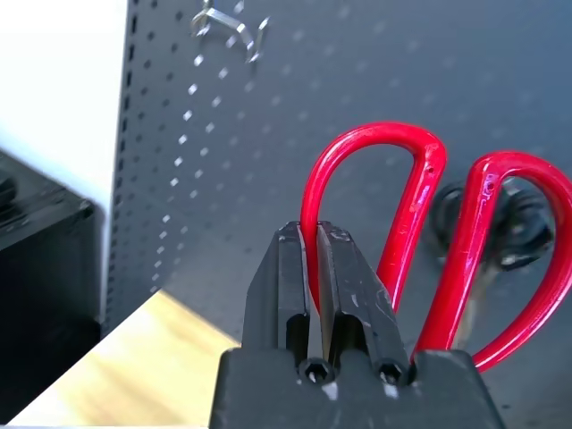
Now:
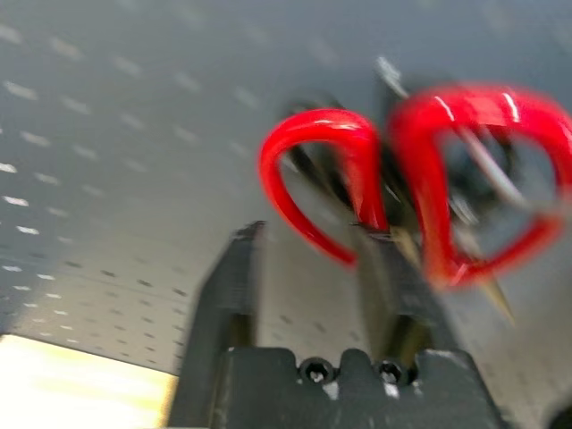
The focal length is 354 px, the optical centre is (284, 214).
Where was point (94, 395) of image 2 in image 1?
[210, 351]
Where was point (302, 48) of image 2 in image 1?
[465, 159]
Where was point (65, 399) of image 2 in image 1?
[191, 346]
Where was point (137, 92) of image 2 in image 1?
[360, 157]
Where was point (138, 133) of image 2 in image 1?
[348, 178]
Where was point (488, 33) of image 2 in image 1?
out of view
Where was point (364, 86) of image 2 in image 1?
hidden
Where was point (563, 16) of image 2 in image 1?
out of view
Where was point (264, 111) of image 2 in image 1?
hidden
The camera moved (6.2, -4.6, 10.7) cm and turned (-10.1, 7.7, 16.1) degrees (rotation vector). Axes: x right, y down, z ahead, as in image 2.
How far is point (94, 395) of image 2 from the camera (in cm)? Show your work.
Match in image 1: (210, 351)
Lens distortion: small
Without the rotation = (210, 351) rotated by (10.1, -7.7, -16.1) degrees = (197, 308)
Shift in x = 197 - 94 = 103 px
Pixels from centre = 197 - 284 = -87 px
Depth = (focal length * move right - pixels from centre * move ahead) / shift = (354 * 6.2 - (-87) * 10.7) / 103 = (2194.8 - (-930.9)) / 103 = 3125.7 / 103 = 30.3 cm
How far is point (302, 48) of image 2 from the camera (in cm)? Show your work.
Match in image 1: (465, 159)
Lens distortion: small
Without the rotation = (465, 159) rotated by (10.1, -7.7, -16.1) degrees = (387, 56)
Shift in x = 387 - 302 = 85 px
Pixels from centre = 387 - 284 = 103 px
Depth = (focal length * move right - pixels from centre * move ahead) / shift = (354 * 6.2 - 103 * 10.7) / 85 = (2194.8 - 1102.1) / 85 = 1092.7 / 85 = 12.9 cm
